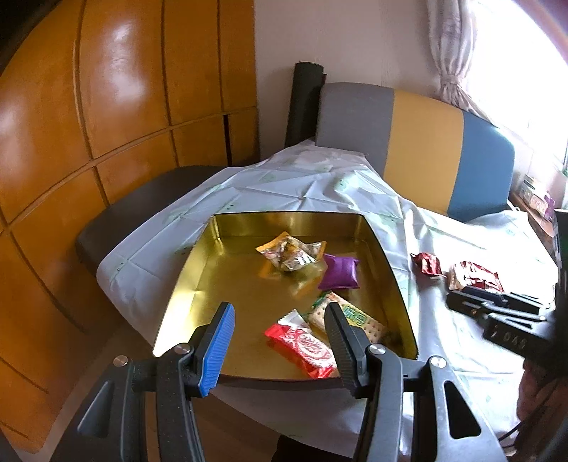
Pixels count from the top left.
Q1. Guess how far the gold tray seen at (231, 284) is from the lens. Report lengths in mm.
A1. 323 mm

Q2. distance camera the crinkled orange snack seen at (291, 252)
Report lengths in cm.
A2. 33.1 cm

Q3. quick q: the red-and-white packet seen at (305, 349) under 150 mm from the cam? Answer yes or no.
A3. no

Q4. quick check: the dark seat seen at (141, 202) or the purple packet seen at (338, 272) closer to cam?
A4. the purple packet

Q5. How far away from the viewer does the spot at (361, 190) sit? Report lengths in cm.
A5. 54.3 cm

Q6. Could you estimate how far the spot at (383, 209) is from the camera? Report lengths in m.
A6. 0.471 m

